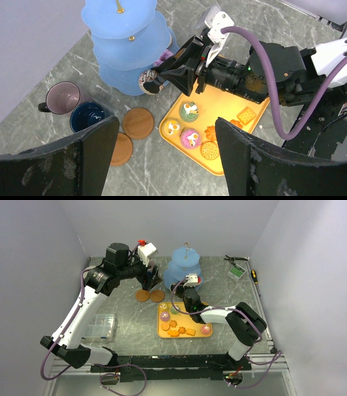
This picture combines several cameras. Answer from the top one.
<question>Should the TCP slide left or right to align with the stand at (116, 81)?</question>
<answer>Should be left.</answer>
<question>How far is it, along the gripper's heading, from the fingertips to the stand at (116, 81), in inches? Roughly is fine.</question>
<answer>Approx. 12 inches.</answer>
